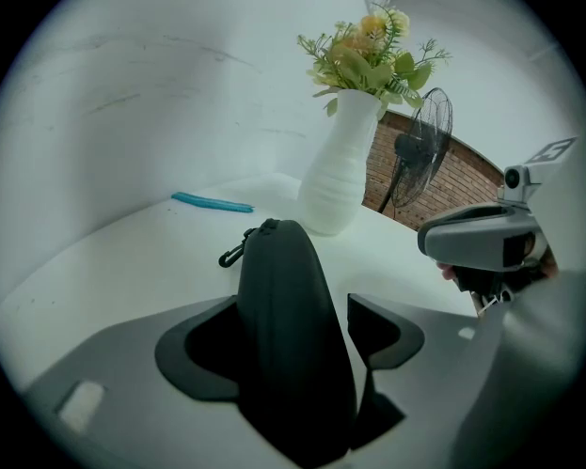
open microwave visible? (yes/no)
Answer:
no
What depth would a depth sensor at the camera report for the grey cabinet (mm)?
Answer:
grey cabinet not found
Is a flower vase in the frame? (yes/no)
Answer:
yes
